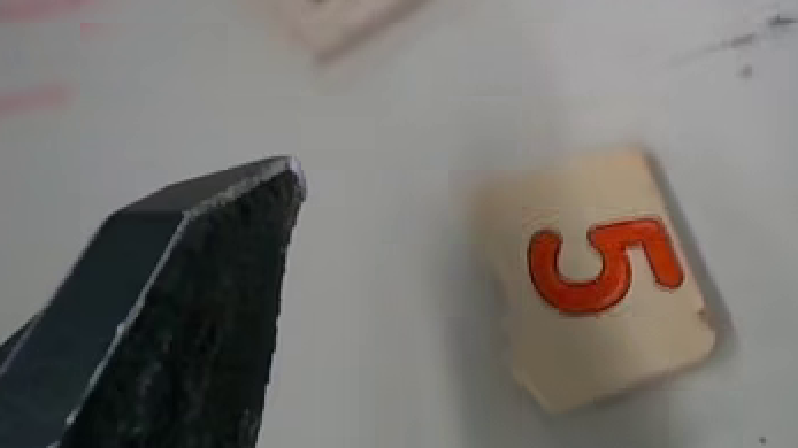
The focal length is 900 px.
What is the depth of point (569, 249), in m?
0.14
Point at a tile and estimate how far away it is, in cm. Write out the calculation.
Location: (580, 237)
Endpoints: (557, 169), (626, 391)
Size in pixels = sqrt((626 - 557)^2 + (391 - 169)^2) = 232 px
Real size ≈ 3.6 cm
Depth = focal length * real size / size in pixels = 900 * 3.6 / 232 = 14.0 cm
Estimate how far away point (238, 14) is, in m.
0.16
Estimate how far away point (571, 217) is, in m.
0.14
